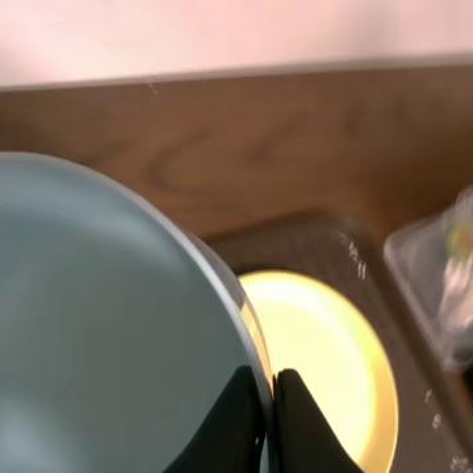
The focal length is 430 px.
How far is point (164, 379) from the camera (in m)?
0.13
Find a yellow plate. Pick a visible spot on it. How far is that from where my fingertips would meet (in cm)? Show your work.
Where the fingertips would meet: pixel (264, 388), depth ≈ 9.5 cm
Yellow plate: pixel (322, 342), depth ≈ 35.6 cm
Ahead = object depth - fingertip depth = 35.6 - 9.5 = 26.1 cm
Right of the fingertips ≈ 4.6 cm
Down from the fingertips ≈ 5.4 cm
Straight-line distance = √(ahead² + right² + down²) = √(26.1² + 4.6² + 5.4²) = 27.0 cm
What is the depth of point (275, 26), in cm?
42.2
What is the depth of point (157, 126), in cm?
38.9
